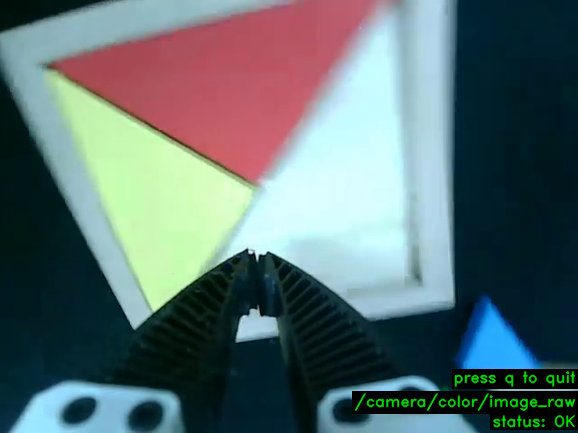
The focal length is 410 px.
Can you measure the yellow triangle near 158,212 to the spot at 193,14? Looks like 6.3 cm.
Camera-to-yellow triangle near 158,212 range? About 14.0 cm.
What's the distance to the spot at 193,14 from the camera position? 11.7 cm or so.
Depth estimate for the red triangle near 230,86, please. Approximately 12.5 cm.
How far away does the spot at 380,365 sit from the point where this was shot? It's about 8.6 cm away.
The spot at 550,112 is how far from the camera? 13.1 cm, roughly.
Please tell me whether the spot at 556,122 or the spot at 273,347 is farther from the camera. Looks like the spot at 273,347.
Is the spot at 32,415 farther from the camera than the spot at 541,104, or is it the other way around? The spot at 541,104 is further away.
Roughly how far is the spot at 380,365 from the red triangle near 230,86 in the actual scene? Estimated: 8.8 cm.
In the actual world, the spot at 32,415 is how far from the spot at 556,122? I'd say 15.8 cm.
